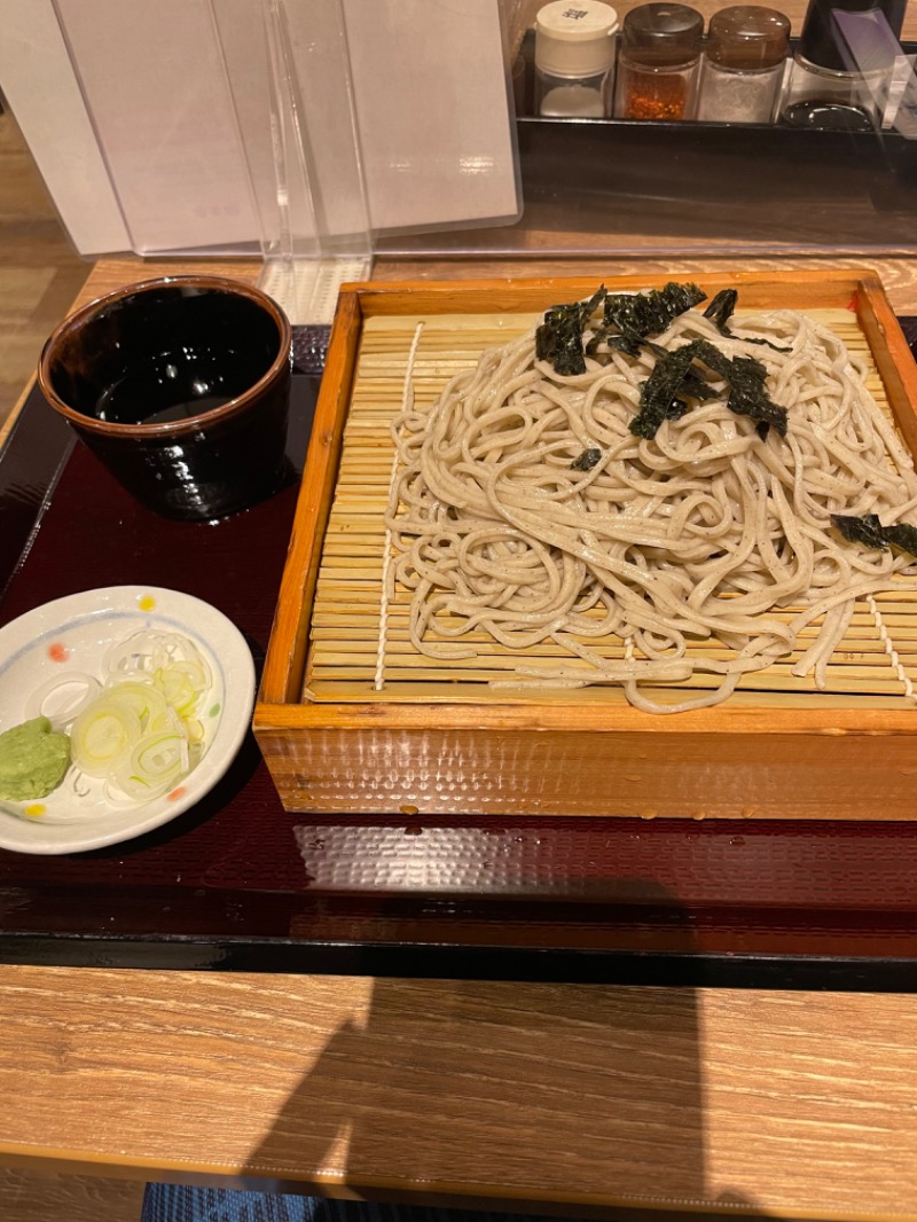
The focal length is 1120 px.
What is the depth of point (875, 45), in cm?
43.8
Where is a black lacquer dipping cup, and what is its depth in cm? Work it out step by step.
Pixel: (178, 392)
Opposite edges: (77, 312), (282, 478)
Apparent size = sqrt((282 - 77)^2 + (478 - 312)^2) = 264 px
Actual size ≈ 8.6 cm
Distance from the camera = focal length * actual size / apparent size = 1120 * 8.6 / 264 = 36.5 cm
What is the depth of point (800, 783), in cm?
27.8
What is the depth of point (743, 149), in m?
0.451
